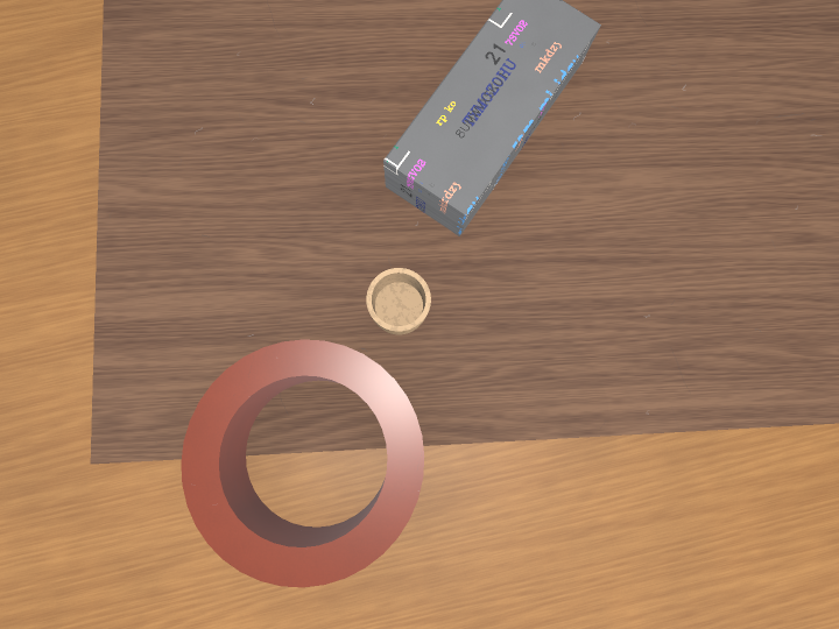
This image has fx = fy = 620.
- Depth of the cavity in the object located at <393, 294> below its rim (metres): 0.020
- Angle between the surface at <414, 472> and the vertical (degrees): 90
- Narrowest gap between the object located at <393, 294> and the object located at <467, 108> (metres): 0.036
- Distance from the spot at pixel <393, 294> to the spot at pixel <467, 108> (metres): 0.104
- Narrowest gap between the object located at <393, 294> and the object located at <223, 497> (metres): 0.018
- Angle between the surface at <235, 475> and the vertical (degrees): 0
